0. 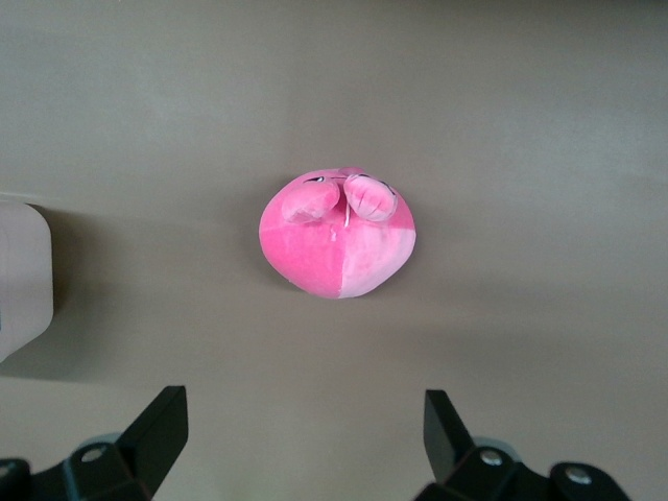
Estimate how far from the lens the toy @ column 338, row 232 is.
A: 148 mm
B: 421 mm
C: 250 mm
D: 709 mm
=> B
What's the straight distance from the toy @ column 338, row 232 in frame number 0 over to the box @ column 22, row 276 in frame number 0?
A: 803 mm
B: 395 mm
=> B
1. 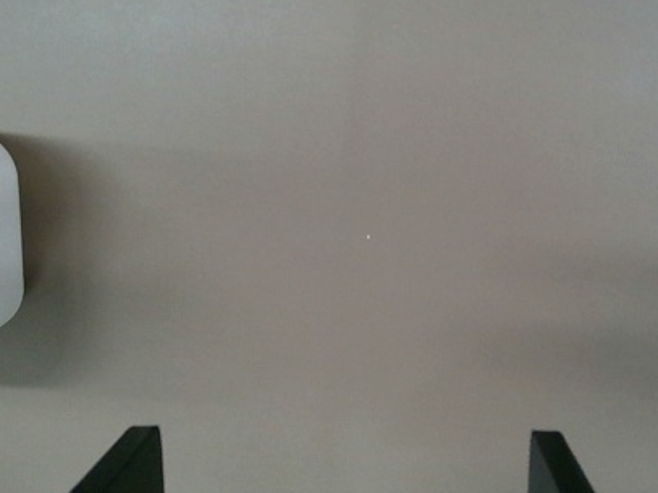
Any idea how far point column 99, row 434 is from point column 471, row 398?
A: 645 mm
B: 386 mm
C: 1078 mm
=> B
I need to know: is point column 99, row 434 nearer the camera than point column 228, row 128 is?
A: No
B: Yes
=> A
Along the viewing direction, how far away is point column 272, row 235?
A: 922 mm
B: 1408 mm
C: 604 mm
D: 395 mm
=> C
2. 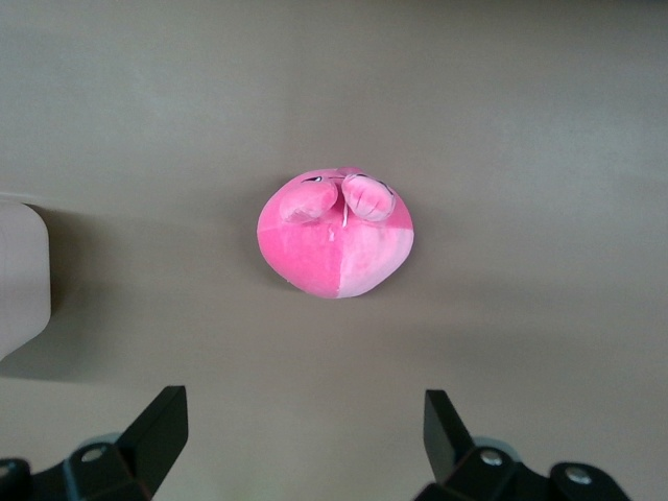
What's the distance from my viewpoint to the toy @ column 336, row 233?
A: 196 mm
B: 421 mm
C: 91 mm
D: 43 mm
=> B
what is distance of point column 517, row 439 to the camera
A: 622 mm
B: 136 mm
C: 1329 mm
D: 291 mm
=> A
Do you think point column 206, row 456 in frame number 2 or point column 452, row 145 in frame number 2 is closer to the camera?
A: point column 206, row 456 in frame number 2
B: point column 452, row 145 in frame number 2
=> B
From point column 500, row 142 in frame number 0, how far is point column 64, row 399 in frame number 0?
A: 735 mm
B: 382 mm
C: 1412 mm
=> A
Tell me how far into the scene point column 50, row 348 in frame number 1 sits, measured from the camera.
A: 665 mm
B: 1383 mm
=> A
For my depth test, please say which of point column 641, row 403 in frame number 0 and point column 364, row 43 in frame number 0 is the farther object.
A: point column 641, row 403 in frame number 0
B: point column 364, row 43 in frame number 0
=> A
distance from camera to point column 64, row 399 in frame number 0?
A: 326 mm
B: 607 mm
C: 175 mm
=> B
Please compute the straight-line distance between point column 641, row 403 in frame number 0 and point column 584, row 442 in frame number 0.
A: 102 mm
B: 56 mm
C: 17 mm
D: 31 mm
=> A
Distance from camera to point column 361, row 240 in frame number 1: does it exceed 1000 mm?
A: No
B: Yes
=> A
